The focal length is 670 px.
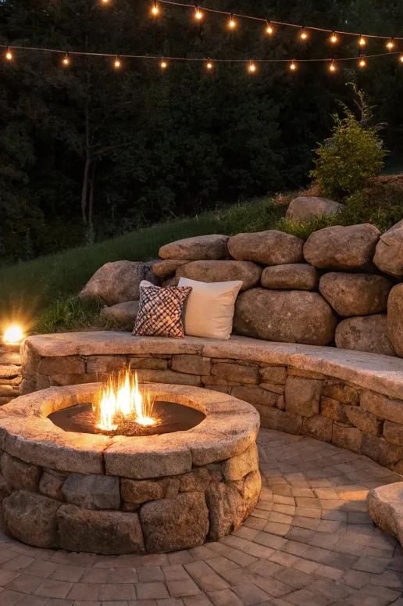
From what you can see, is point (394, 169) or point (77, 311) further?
point (394, 169)

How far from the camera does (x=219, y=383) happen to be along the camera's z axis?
18.0 ft

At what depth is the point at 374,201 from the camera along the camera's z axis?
24.3ft

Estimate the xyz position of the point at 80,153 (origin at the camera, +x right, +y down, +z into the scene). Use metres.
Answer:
(-2.74, -3.39, 14.71)

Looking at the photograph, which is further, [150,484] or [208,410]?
[208,410]

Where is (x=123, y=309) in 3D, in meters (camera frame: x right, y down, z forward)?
(-0.75, 0.05, 6.44)

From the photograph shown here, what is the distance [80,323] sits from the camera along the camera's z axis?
668cm

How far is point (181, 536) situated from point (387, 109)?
13.8 m

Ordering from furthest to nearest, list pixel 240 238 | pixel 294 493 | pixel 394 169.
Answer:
pixel 394 169 → pixel 240 238 → pixel 294 493

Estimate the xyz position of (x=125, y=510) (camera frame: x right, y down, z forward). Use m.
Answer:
(-0.37, 0.98, 3.34)

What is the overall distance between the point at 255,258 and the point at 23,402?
106 inches

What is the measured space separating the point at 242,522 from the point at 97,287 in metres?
3.86

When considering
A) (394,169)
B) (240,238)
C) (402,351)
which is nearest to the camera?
(402,351)

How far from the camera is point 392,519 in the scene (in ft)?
11.1

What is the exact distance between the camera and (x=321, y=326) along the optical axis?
5647 mm

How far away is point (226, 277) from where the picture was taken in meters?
6.06

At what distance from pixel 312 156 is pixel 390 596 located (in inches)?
549

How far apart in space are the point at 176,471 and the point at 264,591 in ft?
2.17

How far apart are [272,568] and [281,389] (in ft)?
6.96

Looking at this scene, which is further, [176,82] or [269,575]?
[176,82]

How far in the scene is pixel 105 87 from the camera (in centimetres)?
1450

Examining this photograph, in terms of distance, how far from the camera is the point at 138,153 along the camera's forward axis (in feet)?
48.6

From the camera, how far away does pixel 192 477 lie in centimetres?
341
